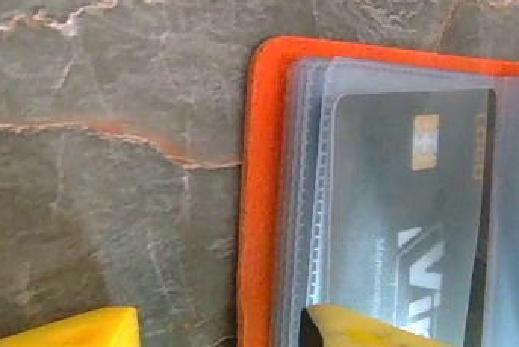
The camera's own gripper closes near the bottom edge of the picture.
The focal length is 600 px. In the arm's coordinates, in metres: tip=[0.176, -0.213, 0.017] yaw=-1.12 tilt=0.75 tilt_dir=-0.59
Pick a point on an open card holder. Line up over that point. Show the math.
Open card holder: pixel (257, 178)
Going straight down, the gripper lands at: (174, 318)
Gap right in the image ≈ 0.016 m
Gap up in the image ≈ 0.022 m
Image right, in the arm's axes = (cos(yaw), sin(yaw)) = (cos(-1.12), sin(-1.12)) = (0.436, -0.900)
Image up, in the arm's axes = (-sin(yaw), cos(yaw)) = (0.900, 0.436)
Move = gap right × image right + gap up × image up = 0.016 × (0.436, -0.900) + 0.022 × (0.900, 0.436) = (0.027, -0.005) m
New position = tip + move = (0.176, -0.213) + (0.027, -0.005) = (0.203, -0.218) m
Length of the move = √(0.027² + (-0.005)²) = 0.027 m
Lined up already (within 0.02 m)? 0.027 ≥ 0.02, so no
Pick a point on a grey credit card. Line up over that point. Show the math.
Grey credit card: pixel (407, 208)
Going straight down, the gripper lands at: (174, 318)
Gap right in the image ≈ 0.047 m
Gap up in the image ≈ 0.014 m
Image right, in the arm's axes = (cos(yaw), sin(yaw)) = (cos(-1.12), sin(-1.12)) = (0.436, -0.900)
Image up, in the arm's axes = (-sin(yaw), cos(yaw)) = (0.900, 0.436)
Move = gap right × image right + gap up × image up = 0.047 × (0.436, -0.900) + 0.014 × (0.900, 0.436) = (0.033, -0.036) m
New position = tip + move = (0.176, -0.213) + (0.033, -0.036) = (0.209, -0.249) m
Length of the move = √(0.033² + (-0.036)²) = 0.049 m
Lined up already (within 0.02 m)? 0.049 ≥ 0.02, so no
